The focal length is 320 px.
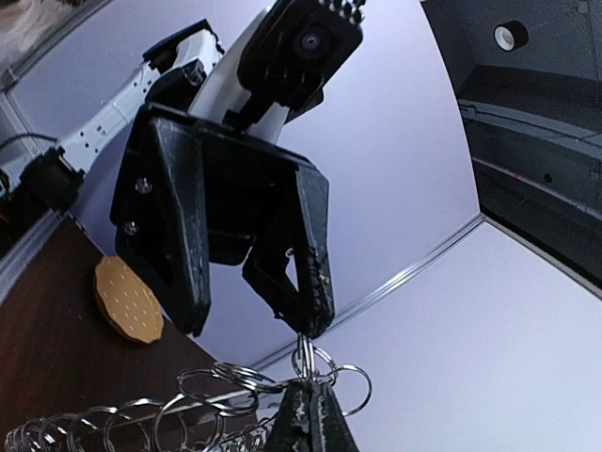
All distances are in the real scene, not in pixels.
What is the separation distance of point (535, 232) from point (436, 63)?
260.7 cm

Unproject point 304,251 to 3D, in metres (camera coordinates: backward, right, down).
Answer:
(-0.124, 0.000, 0.011)

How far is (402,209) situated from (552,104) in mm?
2201

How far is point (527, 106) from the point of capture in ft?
6.836

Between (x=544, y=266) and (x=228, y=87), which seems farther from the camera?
(x=544, y=266)

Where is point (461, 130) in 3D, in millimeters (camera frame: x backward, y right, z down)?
(-807, 443, -264)

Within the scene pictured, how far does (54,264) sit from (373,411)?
755 millimetres

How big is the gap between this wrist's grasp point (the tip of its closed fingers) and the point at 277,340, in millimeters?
894

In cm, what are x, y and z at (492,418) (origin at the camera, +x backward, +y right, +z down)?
(-52.7, 41.1, 42.8)

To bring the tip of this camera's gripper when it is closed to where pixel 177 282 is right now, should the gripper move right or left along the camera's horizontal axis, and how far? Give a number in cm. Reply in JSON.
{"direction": "left", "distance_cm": 4.0}

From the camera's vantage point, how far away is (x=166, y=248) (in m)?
0.126

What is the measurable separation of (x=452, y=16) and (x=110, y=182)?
327.7 centimetres

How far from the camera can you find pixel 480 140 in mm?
2994

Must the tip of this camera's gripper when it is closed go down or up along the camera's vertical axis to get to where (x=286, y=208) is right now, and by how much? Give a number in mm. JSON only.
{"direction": "up", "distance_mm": 61}

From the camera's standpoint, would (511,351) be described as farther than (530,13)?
No

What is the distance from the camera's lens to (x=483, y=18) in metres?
2.188

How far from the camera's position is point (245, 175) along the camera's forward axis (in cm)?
14.7

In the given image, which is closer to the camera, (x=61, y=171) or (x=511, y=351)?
(x=61, y=171)

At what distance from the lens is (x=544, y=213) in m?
2.553

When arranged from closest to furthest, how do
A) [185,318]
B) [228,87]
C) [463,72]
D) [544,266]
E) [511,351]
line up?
[185,318] < [228,87] < [511,351] < [544,266] < [463,72]

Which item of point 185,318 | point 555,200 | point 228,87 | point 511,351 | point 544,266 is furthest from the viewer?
point 555,200

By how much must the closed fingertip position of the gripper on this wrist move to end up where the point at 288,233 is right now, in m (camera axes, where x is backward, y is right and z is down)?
(-0.057, -0.010, -0.050)

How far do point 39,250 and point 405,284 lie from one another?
943mm

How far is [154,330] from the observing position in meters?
0.577

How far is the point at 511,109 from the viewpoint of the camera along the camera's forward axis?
7.216 feet

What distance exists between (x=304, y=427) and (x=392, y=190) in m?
0.804

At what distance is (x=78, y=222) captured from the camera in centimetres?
56.3
